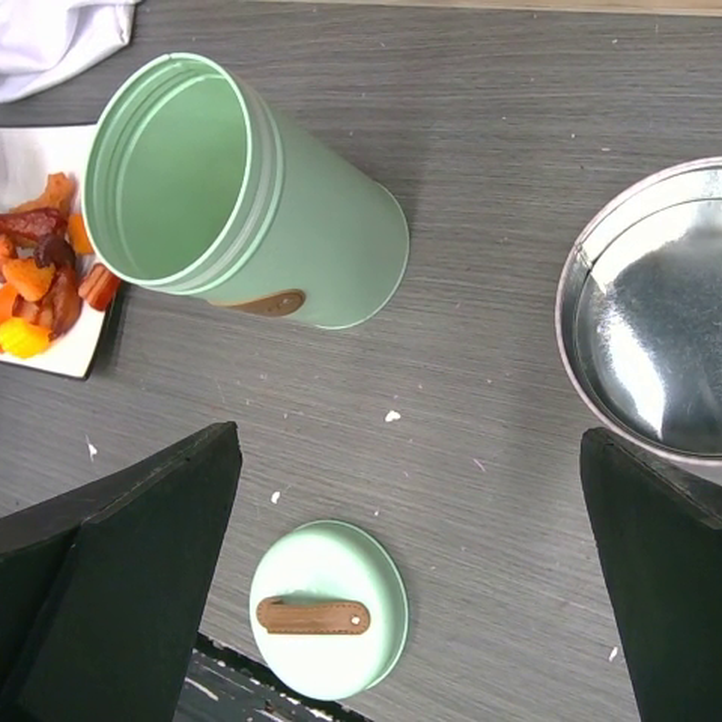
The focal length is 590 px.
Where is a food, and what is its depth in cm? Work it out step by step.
Location: (24, 339)
Edge pixels: (16, 356), (29, 322)
Apparent span = √((29 - 16)² + (356 - 322)²) = 36 px
Physical span ≈ 3.0 cm
Depth = focal length · physical span / apparent span = 590 · 3.0 / 36 = 49.2 cm
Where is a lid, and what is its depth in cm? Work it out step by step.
Location: (325, 563)
Edge pixels: (290, 533), (367, 688)
Apparent span = √((367 - 290)² + (688 - 533)²) = 173 px
Physical span ≈ 10.4 cm
Depth = focal length · physical span / apparent span = 590 · 10.4 / 173 = 35.5 cm
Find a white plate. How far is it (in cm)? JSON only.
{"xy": [27, 154], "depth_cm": 52.5}
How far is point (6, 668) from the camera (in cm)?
6.6
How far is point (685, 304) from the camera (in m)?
0.311
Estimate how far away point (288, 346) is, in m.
0.417
